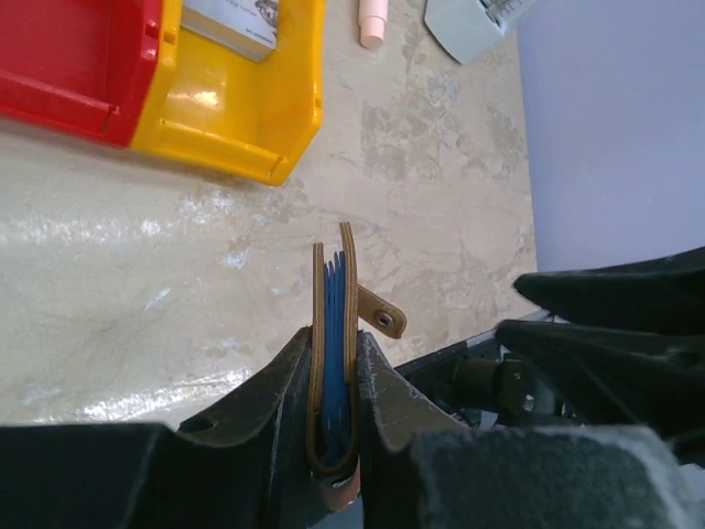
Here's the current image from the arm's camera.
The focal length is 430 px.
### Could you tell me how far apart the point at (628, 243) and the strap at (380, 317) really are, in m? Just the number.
0.637

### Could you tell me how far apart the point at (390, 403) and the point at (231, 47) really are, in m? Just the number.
0.364

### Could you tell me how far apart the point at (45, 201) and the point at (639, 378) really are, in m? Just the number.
0.347

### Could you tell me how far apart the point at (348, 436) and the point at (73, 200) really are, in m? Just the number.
0.273

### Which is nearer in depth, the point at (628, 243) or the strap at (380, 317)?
strap at (380, 317)

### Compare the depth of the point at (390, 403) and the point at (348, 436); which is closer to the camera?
point at (390, 403)

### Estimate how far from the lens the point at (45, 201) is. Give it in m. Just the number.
0.274

